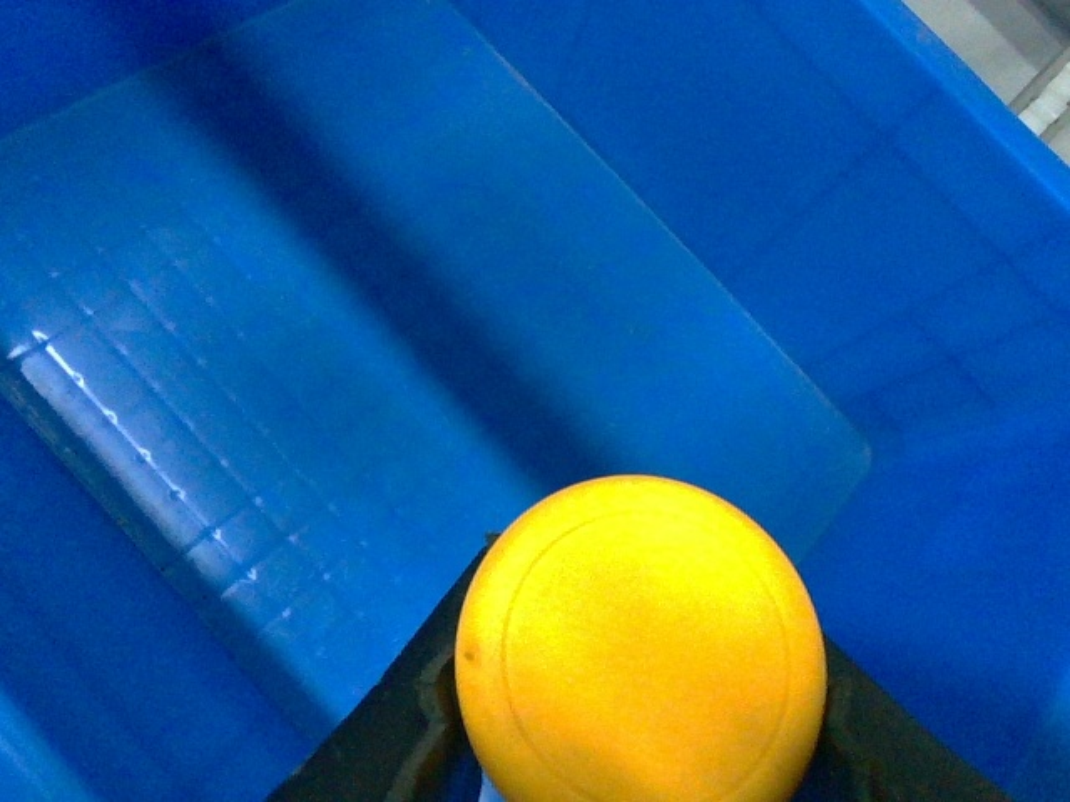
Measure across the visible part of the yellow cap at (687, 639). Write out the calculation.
Physical span ≈ 3.9 cm
Opposite edges: (458, 639), (821, 639)
Span in pixels = 821 − 458 = 363 px
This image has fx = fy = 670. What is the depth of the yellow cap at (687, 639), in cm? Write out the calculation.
Distance = focal length × physical span / span in pixels = 670 × 3.9 / 363 = 7.2 cm
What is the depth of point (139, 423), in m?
0.279
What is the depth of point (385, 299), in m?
0.320
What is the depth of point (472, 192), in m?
0.343
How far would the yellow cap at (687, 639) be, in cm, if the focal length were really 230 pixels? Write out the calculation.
Distance = focal length × physical span / span in pixels = 230 × 3.9 / 363 = 2.5 cm
